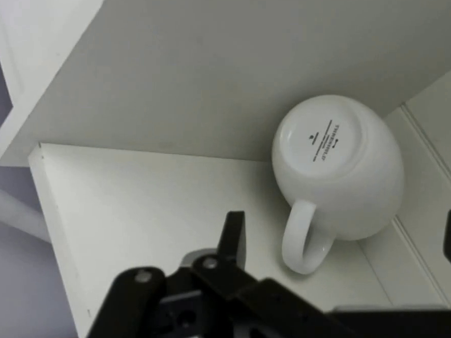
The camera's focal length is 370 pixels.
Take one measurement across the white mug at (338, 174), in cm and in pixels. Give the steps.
Real size ≈ 11.2 cm
Edge pixels: (330, 95), (346, 240)
Size in the image = sqrt((346 - 330)^2 + (240 - 95)^2) = 146 px
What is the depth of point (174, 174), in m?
0.23
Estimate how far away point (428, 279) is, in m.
0.36
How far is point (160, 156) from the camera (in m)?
0.23
